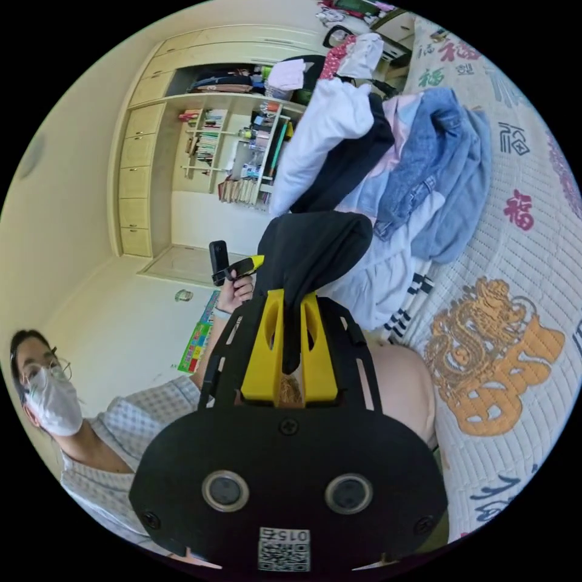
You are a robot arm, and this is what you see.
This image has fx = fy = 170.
Q: How far does pixel (x=402, y=226) lie from the point of view of this shot? A rough figure will do.
A: Around 7 inches.
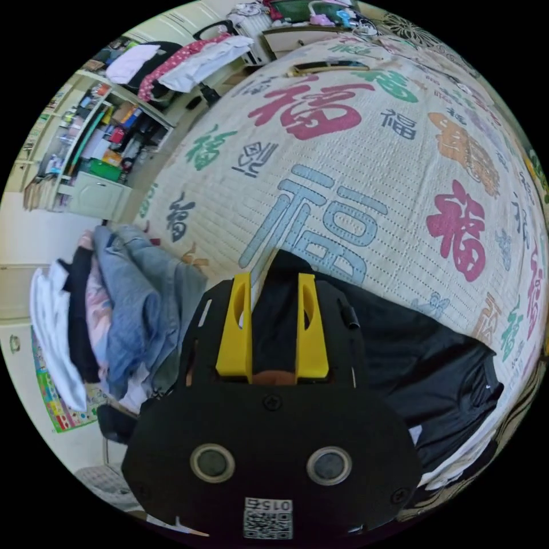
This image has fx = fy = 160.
Q: How far does pixel (x=251, y=231) lie from the point of view of this shot? A rough figure will do.
A: Around 8 inches.
